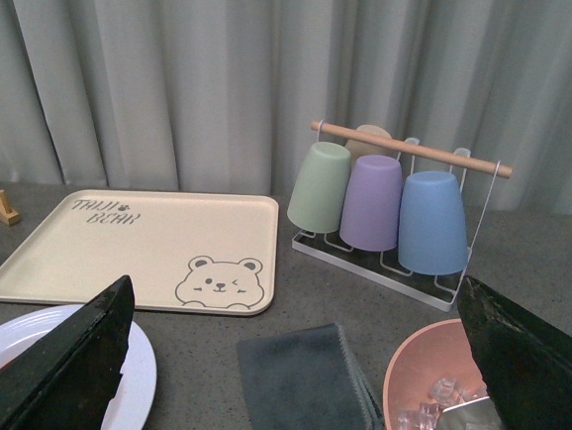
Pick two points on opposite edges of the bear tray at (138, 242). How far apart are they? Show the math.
Physical size ≈ 38.4 cm
Edge pixels: (21, 244), (275, 257)
Size in pixels = √((275 - 21)² + (257 - 244)²) = 254 px
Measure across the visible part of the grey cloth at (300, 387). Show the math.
Physical size ≈ 12.2 cm
Edge pixels: (243, 398), (363, 375)
Size in pixels = √((363 - 243)² + (398 - 375)²) = 122 px
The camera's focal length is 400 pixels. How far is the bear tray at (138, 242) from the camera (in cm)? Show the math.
Distance from the camera = focal length · physical size / size in pixels = 400 · 38.4 / 254 = 60.5 cm
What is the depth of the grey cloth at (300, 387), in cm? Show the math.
Distance from the camera = focal length · physical size / size in pixels = 400 · 12.2 / 122 = 40.0 cm
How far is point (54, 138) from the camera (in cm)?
70.4
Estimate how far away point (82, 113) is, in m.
0.683
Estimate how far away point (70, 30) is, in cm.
61.9
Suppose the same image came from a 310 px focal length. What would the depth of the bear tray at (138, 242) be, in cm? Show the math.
Distance from the camera = focal length · physical size / size in pixels = 310 · 38.4 / 254 = 46.9 cm
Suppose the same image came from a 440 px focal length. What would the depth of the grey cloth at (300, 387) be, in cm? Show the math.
Distance from the camera = focal length · physical size / size in pixels = 440 · 12.2 / 122 = 44.0 cm
